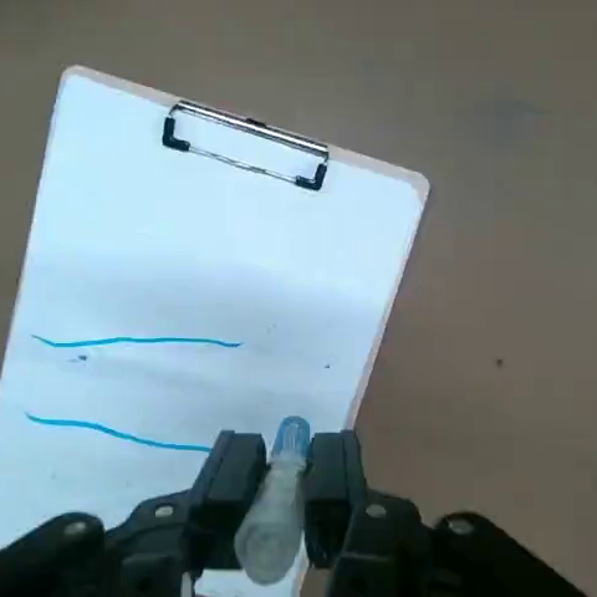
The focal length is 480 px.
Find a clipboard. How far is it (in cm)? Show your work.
Position in the image: (217, 255)
Edges: (15, 304), (358, 408)
Size in pixels = sqrt((358 - 15)**2 + (408 - 304)**2) = 358 px
Actual size ~ 22.1 cm
Distance = focal length * actual size / size in pixels = 480 * 22.1 / 358 = 29.6 cm
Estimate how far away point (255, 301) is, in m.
0.297
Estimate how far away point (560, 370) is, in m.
0.323
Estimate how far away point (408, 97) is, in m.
0.286
